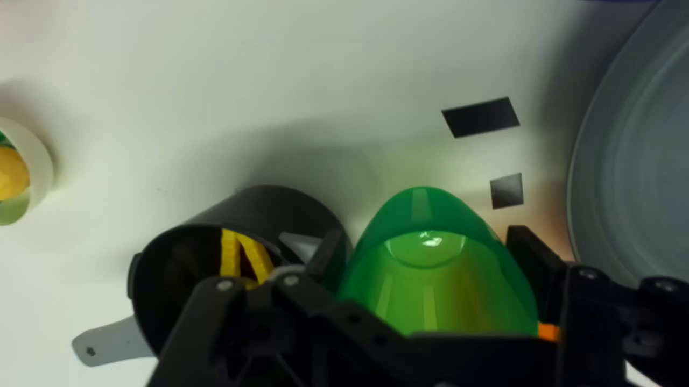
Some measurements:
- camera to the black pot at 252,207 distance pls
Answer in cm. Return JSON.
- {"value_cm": 20.7}
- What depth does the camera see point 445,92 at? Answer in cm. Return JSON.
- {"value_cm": 22.5}
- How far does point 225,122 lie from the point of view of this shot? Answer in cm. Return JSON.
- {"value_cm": 25.7}
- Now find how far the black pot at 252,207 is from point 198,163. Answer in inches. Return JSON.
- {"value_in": 3.4}
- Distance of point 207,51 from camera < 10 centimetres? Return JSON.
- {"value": false}
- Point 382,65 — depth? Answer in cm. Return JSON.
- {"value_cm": 22.6}
